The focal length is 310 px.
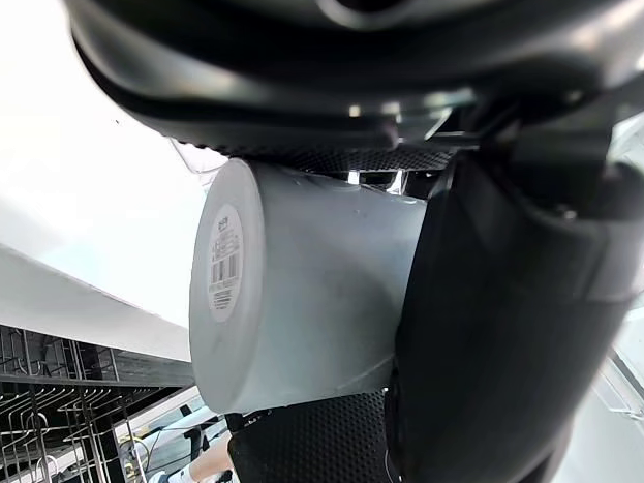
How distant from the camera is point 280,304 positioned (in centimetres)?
6.5

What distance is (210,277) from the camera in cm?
8.4

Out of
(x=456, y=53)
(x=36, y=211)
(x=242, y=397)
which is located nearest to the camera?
(x=456, y=53)

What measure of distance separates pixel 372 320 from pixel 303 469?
0.106m

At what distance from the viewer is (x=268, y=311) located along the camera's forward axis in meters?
0.064

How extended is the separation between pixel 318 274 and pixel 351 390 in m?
0.032

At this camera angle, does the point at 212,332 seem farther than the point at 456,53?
Yes

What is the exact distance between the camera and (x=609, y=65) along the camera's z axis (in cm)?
3.9

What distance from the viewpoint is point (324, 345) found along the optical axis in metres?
0.069

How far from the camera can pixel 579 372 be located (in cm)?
4.6

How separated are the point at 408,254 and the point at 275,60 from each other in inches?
2.06

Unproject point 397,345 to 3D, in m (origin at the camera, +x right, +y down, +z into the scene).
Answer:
(0.017, 0.024, 0.069)

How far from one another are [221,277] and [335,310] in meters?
0.029

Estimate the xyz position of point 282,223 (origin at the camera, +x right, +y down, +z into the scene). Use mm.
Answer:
(-9, -4, 68)

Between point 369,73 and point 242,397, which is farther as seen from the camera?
point 242,397

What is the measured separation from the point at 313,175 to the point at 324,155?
1.2 cm

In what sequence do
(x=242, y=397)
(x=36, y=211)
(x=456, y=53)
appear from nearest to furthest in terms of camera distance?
(x=456, y=53) → (x=242, y=397) → (x=36, y=211)

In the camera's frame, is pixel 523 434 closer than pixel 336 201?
Yes

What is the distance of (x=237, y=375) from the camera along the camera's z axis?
0.065 meters

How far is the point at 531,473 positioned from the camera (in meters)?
0.056

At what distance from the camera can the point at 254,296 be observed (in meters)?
0.064

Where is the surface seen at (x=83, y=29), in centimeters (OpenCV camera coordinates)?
(-3.3, -2.9, 4.5)

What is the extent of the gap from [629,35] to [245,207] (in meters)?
0.067
